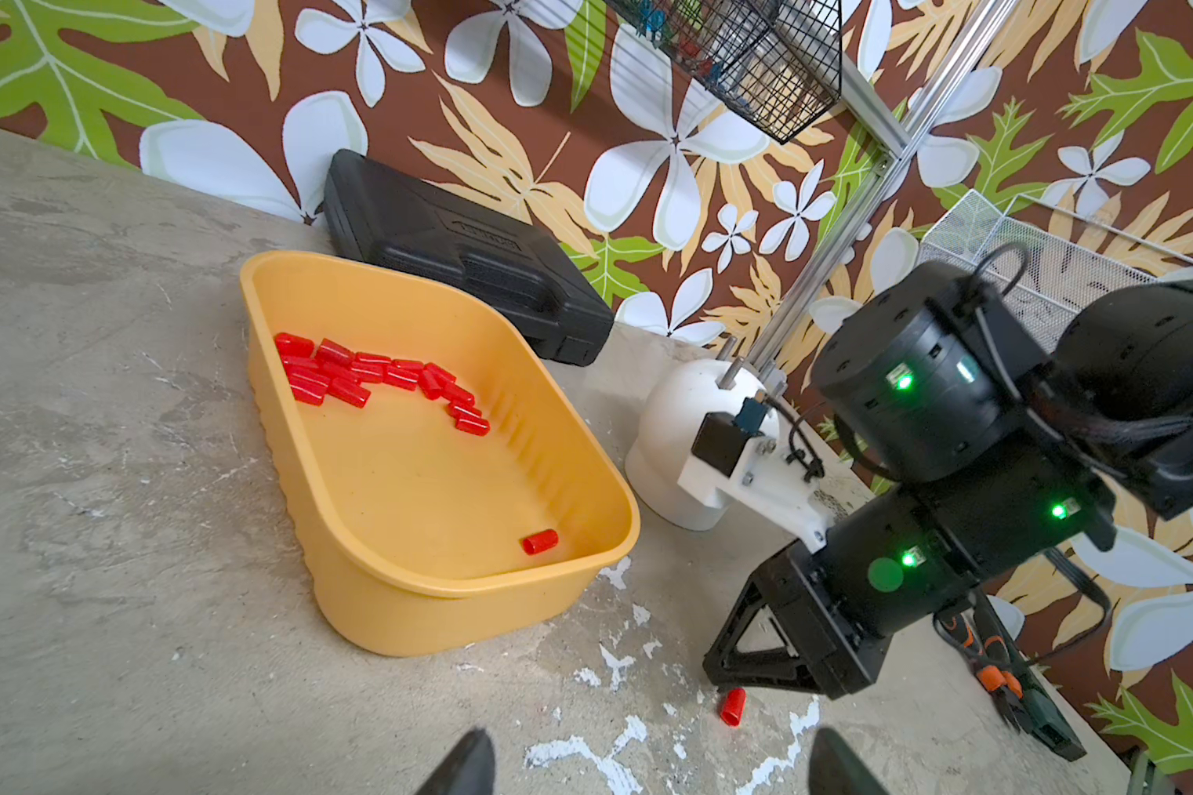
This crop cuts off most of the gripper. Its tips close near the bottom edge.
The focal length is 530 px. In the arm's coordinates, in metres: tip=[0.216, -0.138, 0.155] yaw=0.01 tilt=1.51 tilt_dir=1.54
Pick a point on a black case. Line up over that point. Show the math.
Black case: pixel (404, 226)
Where the gripper would land: below the image
Gap right in the image ≈ -0.186 m
Gap up in the image ≈ 0.394 m
Image right, in the arm's axes = (cos(yaw), sin(yaw)) = (cos(0.01), sin(0.01)) = (1.000, 0.010)
Image up, in the arm's axes = (-sin(yaw), cos(yaw)) = (-0.010, 1.000)
Move = gap right × image right + gap up × image up = -0.186 × (1.000, 0.010) + 0.394 × (-0.010, 1.000) = (-0.190, 0.392) m
New position = tip + move = (0.216, -0.138) + (-0.190, 0.392) = (0.026, 0.254) m
Length of the move = √((-0.190)² + 0.392²) = 0.436 m
Lined up to begin with (within 0.02 m)? 0.436 ≥ 0.02, so no
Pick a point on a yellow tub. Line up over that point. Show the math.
Yellow tub: pixel (415, 501)
Where the gripper would land: below the image
Gap right in the image ≈ -0.079 m
Gap up in the image ≈ 0.196 m
Image right, in the arm's axes = (cos(yaw), sin(yaw)) = (cos(0.01), sin(0.01)) = (1.000, 0.010)
Image up, in the arm's axes = (-sin(yaw), cos(yaw)) = (-0.010, 1.000)
Move = gap right × image right + gap up × image up = -0.079 × (1.000, 0.010) + 0.196 × (-0.010, 1.000) = (-0.081, 0.195) m
New position = tip + move = (0.216, -0.138) + (-0.081, 0.195) = (0.135, 0.057) m
Length of the move = √((-0.081)² + 0.195²) = 0.211 m
Lined up to begin with (within 0.02 m)? 0.211 ≥ 0.02, so no
